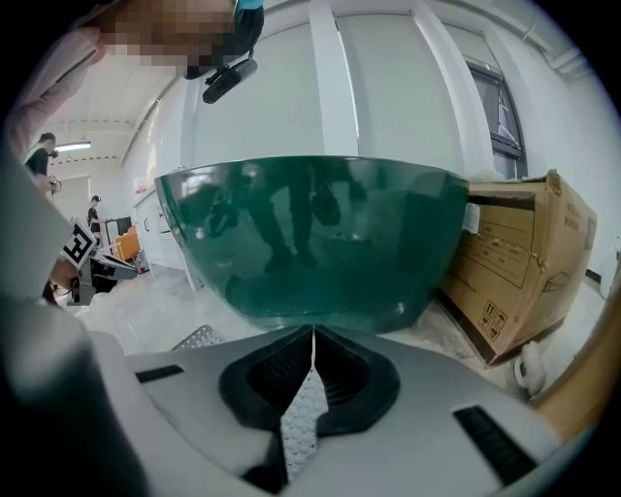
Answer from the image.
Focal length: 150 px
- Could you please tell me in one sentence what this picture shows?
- It is a fisheye view past a gripper's jaws toward a shiny green container in a bright white room, with a cardboard box beside it.
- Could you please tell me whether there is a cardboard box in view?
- Yes, there is a cardboard box on the right.
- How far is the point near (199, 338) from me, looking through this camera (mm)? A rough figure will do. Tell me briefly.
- Around 451 mm.
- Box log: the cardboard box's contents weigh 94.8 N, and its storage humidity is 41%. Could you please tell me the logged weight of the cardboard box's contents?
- The logged weight of the cardboard box's contents is 94.8 N.
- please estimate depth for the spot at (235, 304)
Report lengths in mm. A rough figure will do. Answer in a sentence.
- The spot at (235, 304) sits about 480 mm away.
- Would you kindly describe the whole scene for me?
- A grey gripper with black fingertips is in the foreground, facing a glossy green container with a cardboard box to its right. A person with a pixelated face leans in at the upper left, and other people stand farther back on the left. The room has white walls and a window on the right.
